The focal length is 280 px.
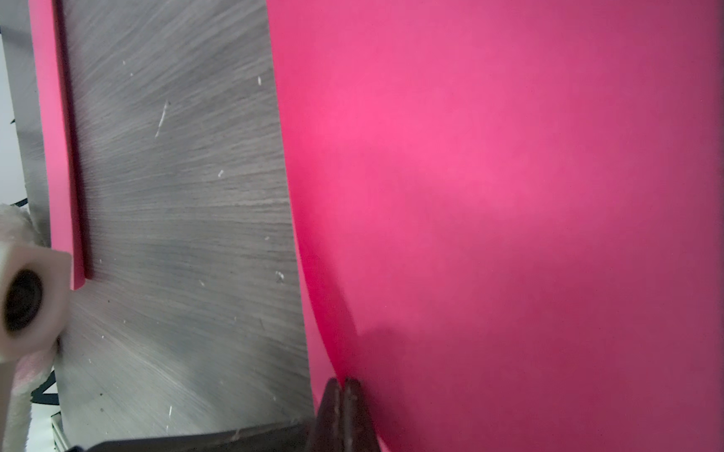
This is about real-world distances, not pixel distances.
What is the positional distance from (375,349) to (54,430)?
0.650m

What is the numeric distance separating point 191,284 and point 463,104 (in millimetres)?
153

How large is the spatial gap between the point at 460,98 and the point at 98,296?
32.0 cm

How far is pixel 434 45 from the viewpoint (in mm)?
68

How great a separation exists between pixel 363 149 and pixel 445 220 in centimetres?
2.9

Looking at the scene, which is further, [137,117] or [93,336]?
[93,336]

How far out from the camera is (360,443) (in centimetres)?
6.5

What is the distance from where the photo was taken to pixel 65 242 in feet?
0.805

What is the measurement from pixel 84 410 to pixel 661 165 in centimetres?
51.7

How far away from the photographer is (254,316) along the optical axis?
122 millimetres

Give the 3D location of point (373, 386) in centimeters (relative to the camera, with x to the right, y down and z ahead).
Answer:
(0.3, 4.8, 8.9)

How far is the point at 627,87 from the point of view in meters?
0.054

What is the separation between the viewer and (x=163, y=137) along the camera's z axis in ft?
0.482

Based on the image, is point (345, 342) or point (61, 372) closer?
point (345, 342)

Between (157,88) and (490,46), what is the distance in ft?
0.531

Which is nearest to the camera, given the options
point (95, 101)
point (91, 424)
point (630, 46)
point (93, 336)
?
point (630, 46)

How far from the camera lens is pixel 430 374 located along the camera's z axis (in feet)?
0.258

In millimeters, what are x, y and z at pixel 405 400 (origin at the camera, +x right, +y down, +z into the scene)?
(13, 49, 83)

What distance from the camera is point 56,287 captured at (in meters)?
0.089

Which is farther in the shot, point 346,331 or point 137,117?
point 137,117

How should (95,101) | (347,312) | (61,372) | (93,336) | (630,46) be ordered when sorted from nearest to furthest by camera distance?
(630,46) → (347,312) → (95,101) → (93,336) → (61,372)

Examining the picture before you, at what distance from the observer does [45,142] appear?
0.266 metres

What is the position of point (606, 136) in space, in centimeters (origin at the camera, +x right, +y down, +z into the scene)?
(4.7, -1.6, 5.6)
